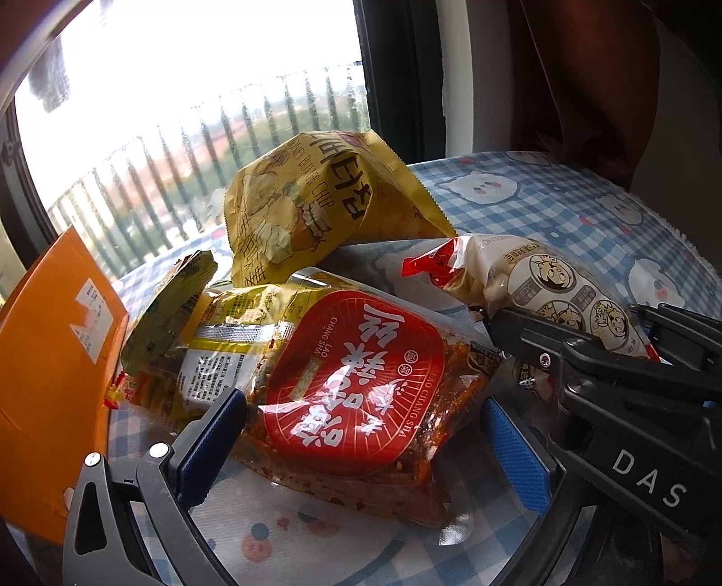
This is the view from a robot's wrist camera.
Estimate, in the real 3D scene, the distance from the small green packet at (167, 311) to the red chili pack at (361, 383). Measure in inches. Number only. 4.9
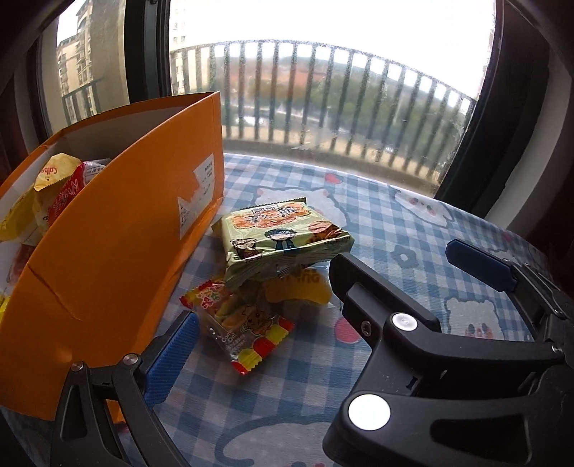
Estimate, in the real 3D scene, the distance from the green biscuit pack at (283, 240) to the yellow packet at (298, 294). Measure in inches. Number only. 1.5
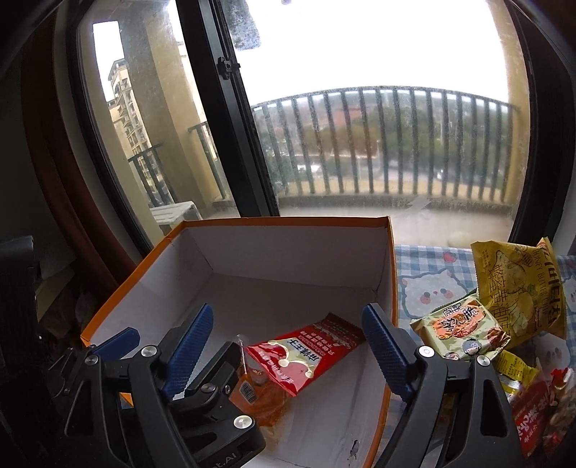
Estimate, in the real 3D scene, the distance from the green-yellow packet at (461, 331) to the blue checked cloth at (432, 274). Measure in inches. Number only. 5.1
